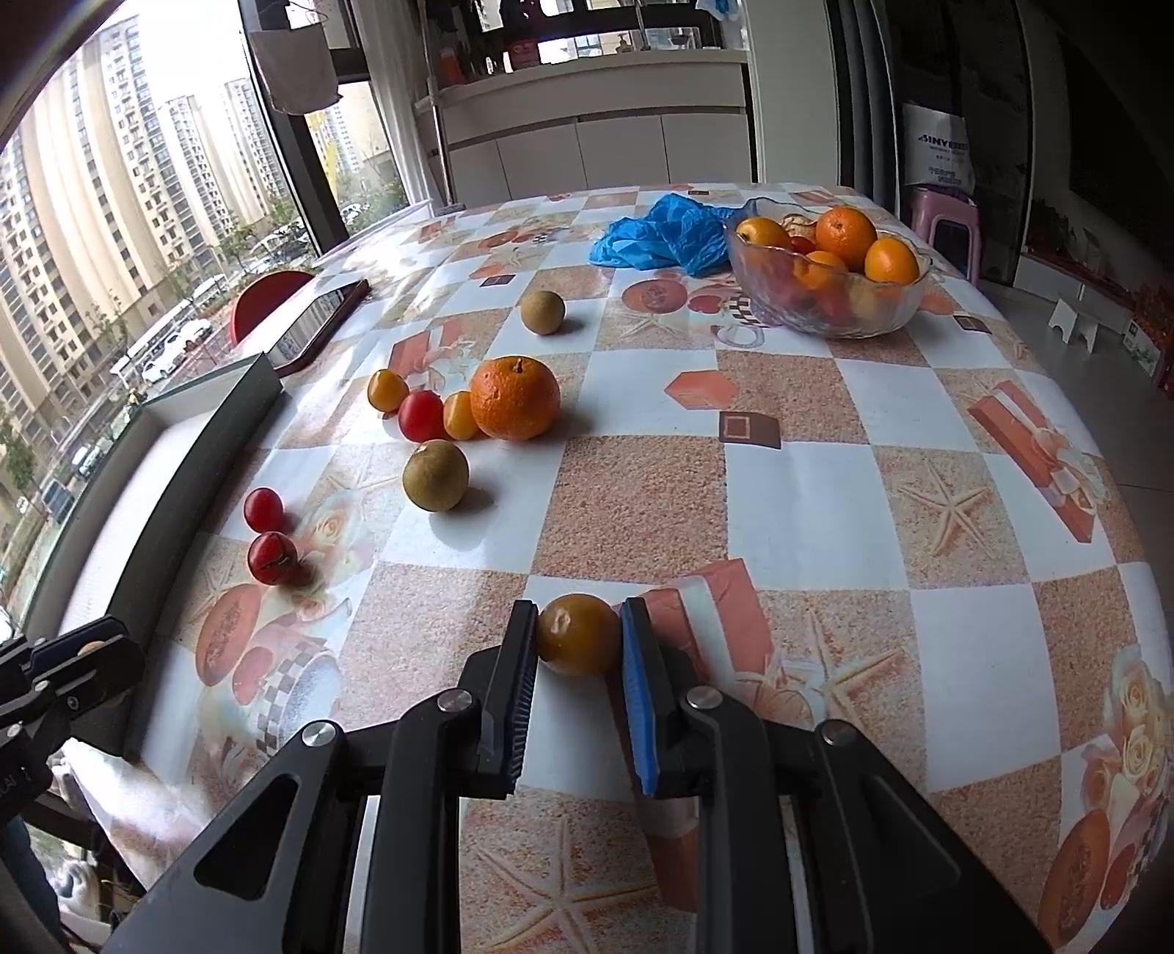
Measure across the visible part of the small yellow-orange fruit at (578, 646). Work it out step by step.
Physical size ≈ 2.1 cm
Endpoints: (578, 594), (578, 675)
Size in pixels = 675 − 594 = 81 px
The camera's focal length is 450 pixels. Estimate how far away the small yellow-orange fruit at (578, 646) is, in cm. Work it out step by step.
Distance from the camera = focal length × physical size / size in pixels = 450 × 2.1 / 81 = 11.7 cm
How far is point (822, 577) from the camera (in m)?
0.127
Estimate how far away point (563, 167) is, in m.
1.250
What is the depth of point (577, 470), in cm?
17.5
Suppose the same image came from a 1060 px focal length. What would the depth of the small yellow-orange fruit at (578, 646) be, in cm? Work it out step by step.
Distance from the camera = focal length × physical size / size in pixels = 1060 × 2.1 / 81 = 27.5 cm
